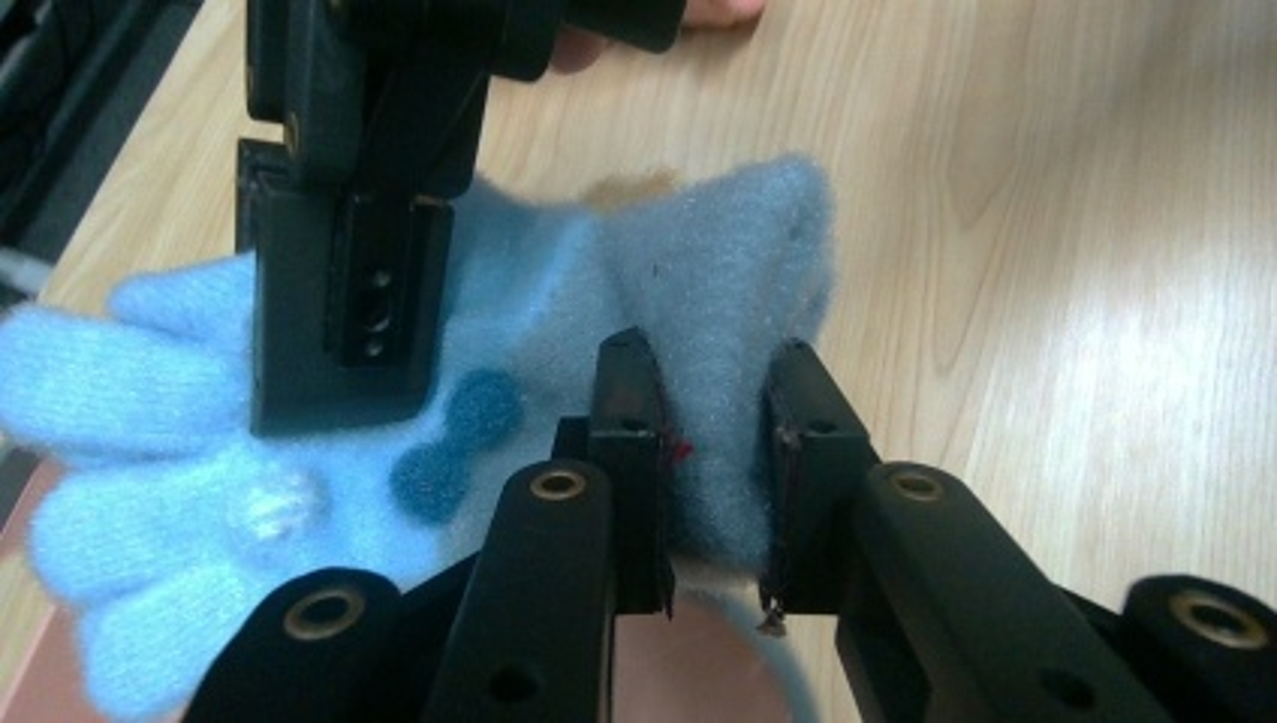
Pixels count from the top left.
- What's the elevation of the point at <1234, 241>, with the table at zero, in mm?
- Its height is 0 millimetres.
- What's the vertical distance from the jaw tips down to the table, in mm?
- The drop is 126 millimetres.
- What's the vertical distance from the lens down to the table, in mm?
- The camera is at 233 millimetres.
